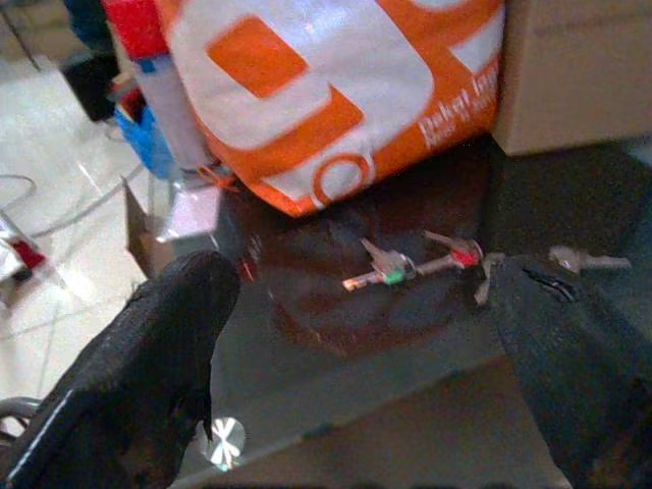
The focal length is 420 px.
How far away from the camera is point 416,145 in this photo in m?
0.402

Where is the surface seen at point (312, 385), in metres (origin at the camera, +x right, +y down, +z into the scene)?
(-0.012, 0.098, 0.288)

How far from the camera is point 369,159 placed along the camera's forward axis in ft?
1.273

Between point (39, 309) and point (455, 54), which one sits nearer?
point (455, 54)

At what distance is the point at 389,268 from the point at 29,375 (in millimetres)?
1102

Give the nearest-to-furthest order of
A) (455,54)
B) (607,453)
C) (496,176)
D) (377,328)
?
(607,453), (377,328), (455,54), (496,176)

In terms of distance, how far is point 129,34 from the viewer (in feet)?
1.269

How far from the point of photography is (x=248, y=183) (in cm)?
40.0

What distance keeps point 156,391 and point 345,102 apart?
1.047ft

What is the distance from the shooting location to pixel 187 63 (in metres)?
0.336

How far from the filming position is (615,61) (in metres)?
0.376

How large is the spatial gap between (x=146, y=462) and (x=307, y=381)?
235 mm

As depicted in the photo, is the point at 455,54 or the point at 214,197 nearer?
the point at 455,54

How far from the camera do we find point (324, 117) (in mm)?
350

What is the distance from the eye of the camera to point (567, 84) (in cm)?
38.7

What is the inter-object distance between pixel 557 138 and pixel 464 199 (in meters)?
0.129

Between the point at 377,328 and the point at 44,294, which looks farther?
the point at 44,294

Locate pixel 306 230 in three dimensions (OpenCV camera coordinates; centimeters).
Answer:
(-2.3, -1.4, 39.9)

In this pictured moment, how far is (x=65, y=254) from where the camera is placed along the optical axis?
1.341 metres

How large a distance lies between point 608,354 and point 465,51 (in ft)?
1.196

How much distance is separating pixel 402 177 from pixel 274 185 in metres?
0.136

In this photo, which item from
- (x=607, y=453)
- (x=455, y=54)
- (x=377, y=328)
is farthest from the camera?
(x=455, y=54)

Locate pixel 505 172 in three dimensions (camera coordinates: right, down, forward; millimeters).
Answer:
(177, -73, 415)
